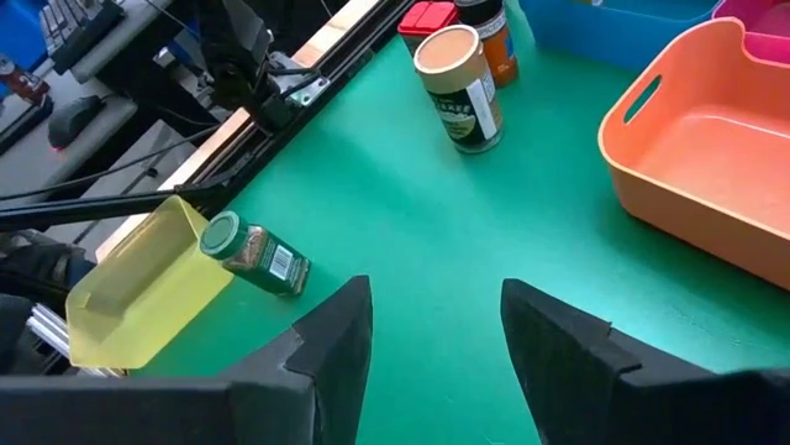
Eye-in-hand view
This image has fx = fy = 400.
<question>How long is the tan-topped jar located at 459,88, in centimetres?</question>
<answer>12.1 cm.</answer>
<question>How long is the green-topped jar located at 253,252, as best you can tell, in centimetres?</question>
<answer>11.1 cm.</answer>
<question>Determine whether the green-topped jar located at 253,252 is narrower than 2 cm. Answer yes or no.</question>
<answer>No.</answer>
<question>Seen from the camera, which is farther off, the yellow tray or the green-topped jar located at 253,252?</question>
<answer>The yellow tray.</answer>
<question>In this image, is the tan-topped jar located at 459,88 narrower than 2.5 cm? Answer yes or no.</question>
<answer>No.</answer>
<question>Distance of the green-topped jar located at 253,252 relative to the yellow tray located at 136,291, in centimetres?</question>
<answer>27.7 cm.</answer>
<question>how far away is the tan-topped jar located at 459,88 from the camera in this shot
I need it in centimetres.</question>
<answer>34.6 cm.</answer>
